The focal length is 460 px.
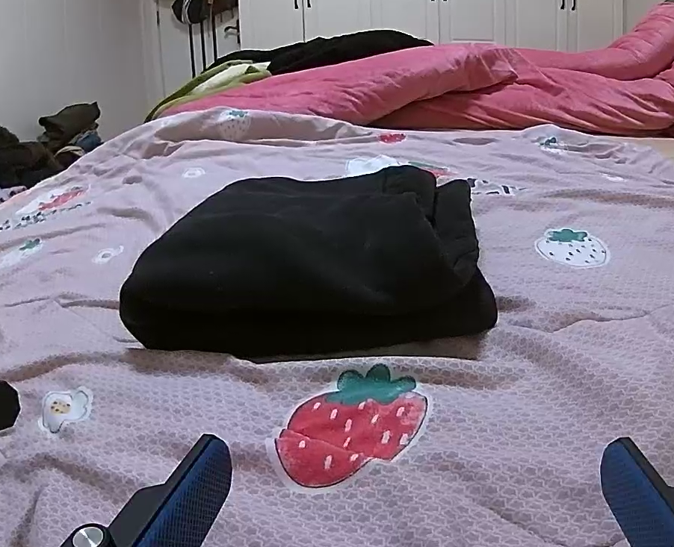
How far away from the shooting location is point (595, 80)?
102.3cm

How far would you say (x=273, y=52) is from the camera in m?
1.307

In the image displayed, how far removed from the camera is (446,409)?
0.173 m

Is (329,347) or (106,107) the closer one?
(329,347)

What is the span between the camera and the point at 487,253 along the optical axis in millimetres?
339

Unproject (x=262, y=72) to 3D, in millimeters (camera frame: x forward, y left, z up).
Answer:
(1237, 233, 584)

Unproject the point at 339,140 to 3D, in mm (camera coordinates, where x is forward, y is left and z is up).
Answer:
(797, 0, 237)

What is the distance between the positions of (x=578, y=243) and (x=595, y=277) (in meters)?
0.070

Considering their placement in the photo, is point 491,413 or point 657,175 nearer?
point 491,413

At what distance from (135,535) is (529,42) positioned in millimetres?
2977

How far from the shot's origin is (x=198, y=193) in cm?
55.1

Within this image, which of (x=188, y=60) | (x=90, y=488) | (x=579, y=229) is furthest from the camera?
(x=188, y=60)

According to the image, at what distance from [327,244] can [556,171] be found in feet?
1.518

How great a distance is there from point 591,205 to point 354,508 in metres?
0.386

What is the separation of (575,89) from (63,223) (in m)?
1.145

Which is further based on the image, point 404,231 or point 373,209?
point 373,209

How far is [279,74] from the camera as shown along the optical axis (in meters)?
1.188

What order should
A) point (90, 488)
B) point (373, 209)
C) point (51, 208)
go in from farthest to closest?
point (51, 208) > point (373, 209) > point (90, 488)

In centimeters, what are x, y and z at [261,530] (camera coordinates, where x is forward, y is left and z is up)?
(12.9, 2.7, -8.1)

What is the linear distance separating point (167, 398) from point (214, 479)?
4.52 inches

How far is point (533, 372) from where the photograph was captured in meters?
0.185

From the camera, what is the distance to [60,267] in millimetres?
400

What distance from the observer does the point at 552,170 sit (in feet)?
1.846
